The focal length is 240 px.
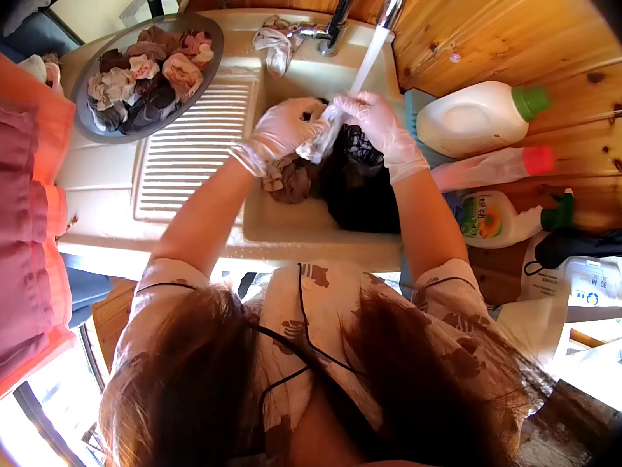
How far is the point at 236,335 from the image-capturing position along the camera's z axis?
0.17 meters

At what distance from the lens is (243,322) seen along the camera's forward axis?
190 mm

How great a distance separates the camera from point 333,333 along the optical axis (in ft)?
0.71

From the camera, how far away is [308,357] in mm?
177

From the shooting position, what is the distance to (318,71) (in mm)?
481

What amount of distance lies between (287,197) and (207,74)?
364 mm

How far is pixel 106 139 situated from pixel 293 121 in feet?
1.15

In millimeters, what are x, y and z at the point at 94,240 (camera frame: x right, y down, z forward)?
(-459, 19, 350)

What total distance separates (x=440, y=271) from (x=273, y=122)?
31.0 centimetres

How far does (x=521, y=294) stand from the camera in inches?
11.90

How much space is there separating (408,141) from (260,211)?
42.4cm

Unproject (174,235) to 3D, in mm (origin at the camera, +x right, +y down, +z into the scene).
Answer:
(-172, 4, 267)

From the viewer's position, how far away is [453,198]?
457mm

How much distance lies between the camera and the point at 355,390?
0.14m

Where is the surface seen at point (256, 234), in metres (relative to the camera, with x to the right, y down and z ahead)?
(-0.141, 0.002, 0.613)

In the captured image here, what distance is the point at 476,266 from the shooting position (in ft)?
1.52
